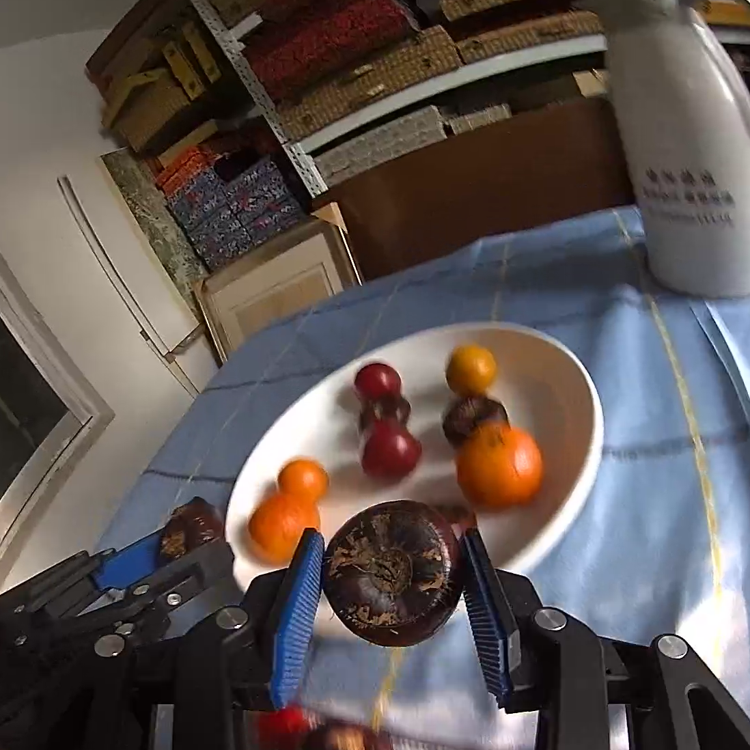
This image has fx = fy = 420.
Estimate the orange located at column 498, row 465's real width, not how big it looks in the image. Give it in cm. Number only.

4.5

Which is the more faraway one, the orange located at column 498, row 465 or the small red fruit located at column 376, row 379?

small red fruit

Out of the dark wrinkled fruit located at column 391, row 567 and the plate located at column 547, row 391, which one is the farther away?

plate

